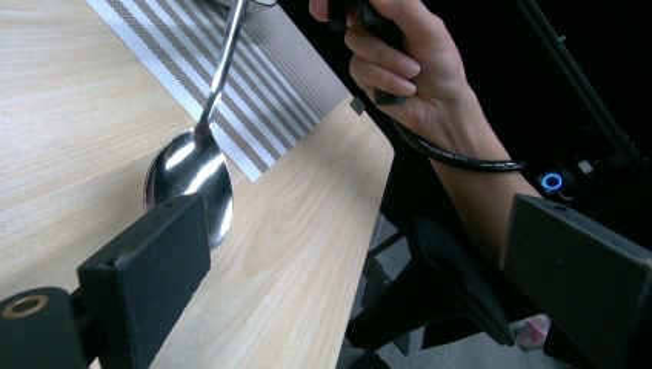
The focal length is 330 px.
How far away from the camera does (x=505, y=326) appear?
46.3 cm

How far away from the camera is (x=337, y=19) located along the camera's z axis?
0.752 ft

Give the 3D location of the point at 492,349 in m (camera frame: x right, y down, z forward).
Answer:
(0.976, 0.967, 1.941)

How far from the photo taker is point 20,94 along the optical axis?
5.17 inches

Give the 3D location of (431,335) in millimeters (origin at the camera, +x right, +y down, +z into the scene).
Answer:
(409, 589, 1294)

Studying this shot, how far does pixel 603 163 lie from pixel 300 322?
132.9cm

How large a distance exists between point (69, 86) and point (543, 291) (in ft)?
0.63

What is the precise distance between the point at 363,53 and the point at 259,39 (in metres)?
0.15

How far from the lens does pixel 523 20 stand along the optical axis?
1.04m

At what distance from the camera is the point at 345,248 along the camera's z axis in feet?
0.80

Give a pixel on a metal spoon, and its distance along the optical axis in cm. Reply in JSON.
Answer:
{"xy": [189, 172], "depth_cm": 10.3}

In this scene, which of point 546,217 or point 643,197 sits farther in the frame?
point 643,197

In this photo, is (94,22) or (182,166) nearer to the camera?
(182,166)

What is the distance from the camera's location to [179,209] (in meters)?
0.07

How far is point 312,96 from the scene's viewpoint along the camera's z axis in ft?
1.18

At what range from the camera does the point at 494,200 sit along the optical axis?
302 millimetres

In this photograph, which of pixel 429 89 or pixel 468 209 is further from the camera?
pixel 468 209

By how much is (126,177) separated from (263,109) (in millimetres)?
137
